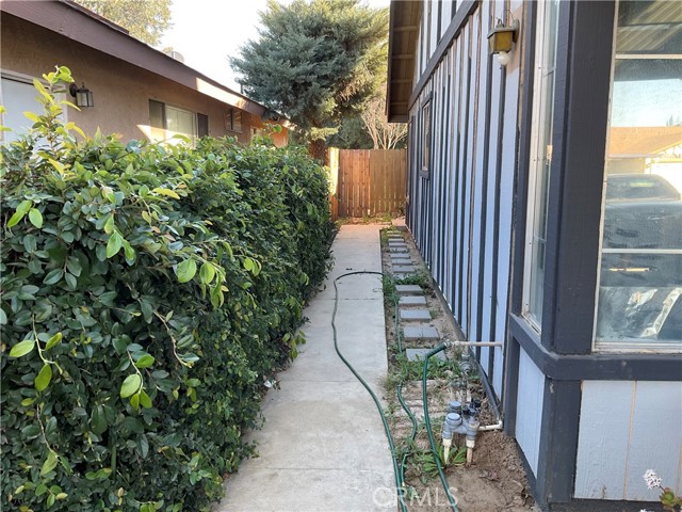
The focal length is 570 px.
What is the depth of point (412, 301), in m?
6.271
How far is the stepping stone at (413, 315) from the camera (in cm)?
569.3
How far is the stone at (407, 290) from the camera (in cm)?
690.1
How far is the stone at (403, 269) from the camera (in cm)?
816.5
